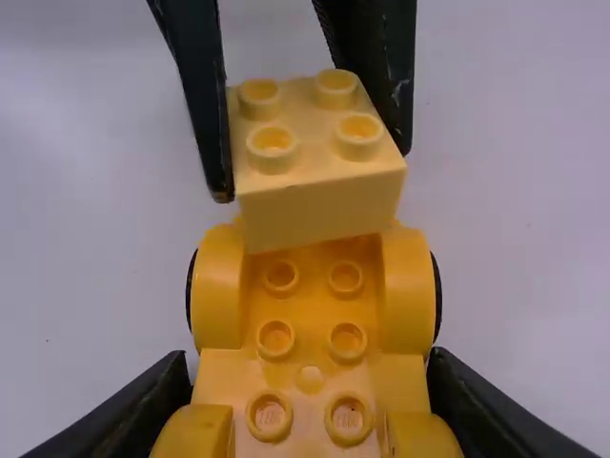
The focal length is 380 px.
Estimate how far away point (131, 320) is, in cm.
11.5
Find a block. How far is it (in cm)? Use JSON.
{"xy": [320, 167], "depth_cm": 7.1}
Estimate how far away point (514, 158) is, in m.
0.152
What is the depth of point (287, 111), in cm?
7.9
